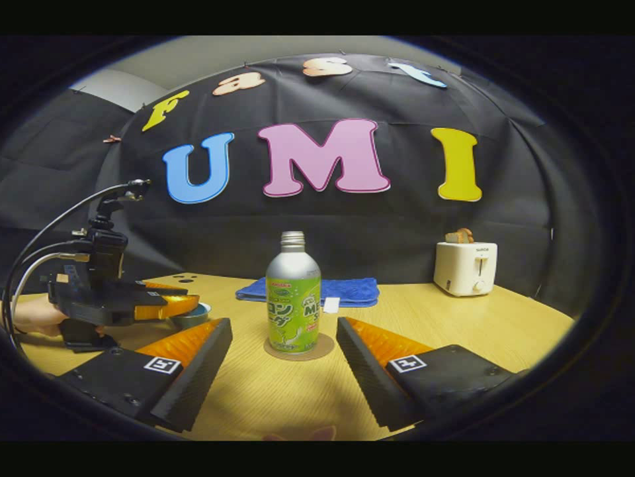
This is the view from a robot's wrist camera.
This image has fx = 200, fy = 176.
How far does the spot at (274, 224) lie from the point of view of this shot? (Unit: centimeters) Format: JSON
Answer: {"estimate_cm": 56.8}
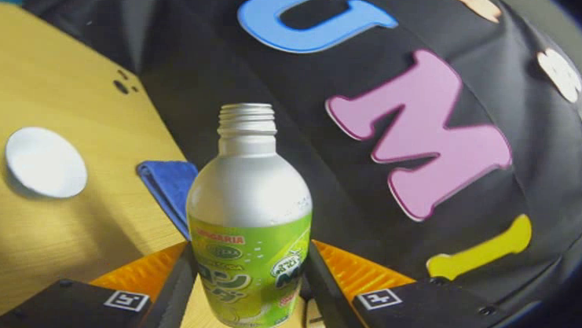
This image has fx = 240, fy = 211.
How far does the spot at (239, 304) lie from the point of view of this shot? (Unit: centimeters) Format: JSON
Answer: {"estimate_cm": 11.1}
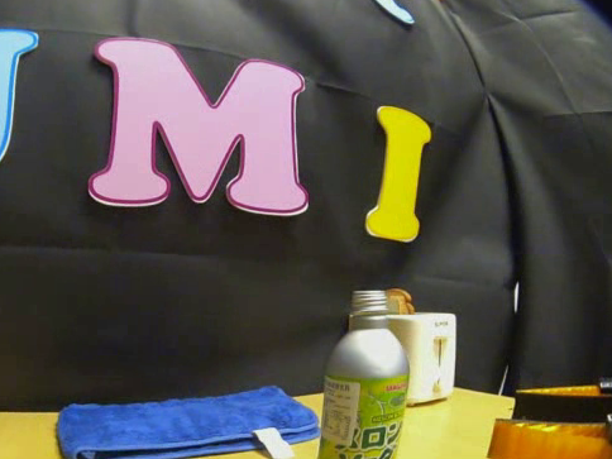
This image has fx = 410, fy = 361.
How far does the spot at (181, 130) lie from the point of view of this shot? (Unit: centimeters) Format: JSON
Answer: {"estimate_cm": 60.4}
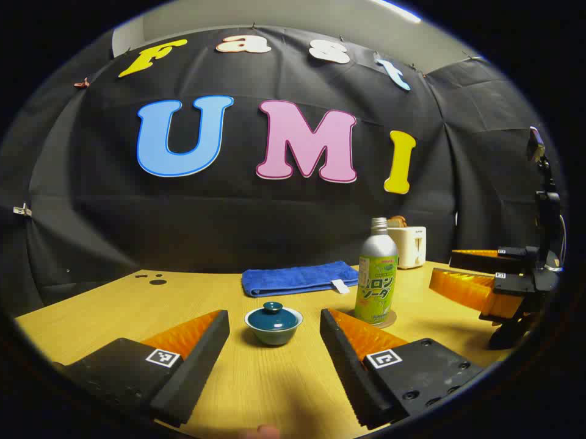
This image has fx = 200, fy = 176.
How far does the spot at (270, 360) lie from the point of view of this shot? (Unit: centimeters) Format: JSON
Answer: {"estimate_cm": 18.1}
